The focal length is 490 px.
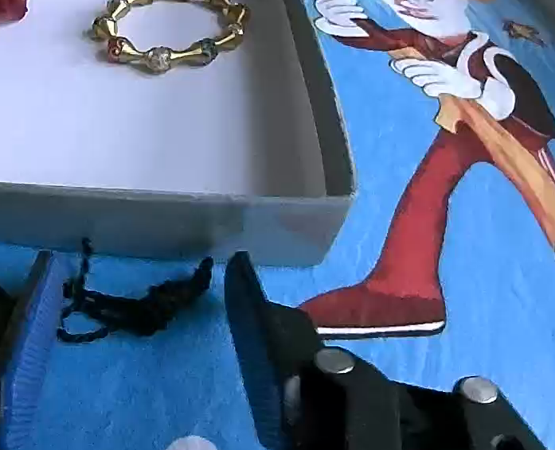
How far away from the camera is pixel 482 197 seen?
0.185 meters

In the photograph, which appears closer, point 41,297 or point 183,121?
point 41,297

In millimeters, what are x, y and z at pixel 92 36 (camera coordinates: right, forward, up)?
(-79, 194, 83)

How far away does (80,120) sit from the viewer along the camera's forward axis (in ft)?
0.535

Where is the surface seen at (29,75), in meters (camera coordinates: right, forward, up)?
(-0.098, 0.172, 0.059)

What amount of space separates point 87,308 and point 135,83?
0.319 ft

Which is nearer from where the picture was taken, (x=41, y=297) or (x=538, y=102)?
(x=41, y=297)

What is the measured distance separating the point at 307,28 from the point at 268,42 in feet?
0.104

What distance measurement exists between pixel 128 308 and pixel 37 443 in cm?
4.4

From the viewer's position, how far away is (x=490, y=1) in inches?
12.72

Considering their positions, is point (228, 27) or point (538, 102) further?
point (538, 102)

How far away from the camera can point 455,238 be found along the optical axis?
0.556 feet

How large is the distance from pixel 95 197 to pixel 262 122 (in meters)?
0.084

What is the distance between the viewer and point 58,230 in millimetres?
123

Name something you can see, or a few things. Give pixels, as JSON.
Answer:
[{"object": "black cord", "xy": [132, 308]}, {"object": "gold bangle", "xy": [170, 29]}]

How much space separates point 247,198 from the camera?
118 mm

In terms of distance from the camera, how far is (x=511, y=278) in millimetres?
164

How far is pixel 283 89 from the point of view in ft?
0.609
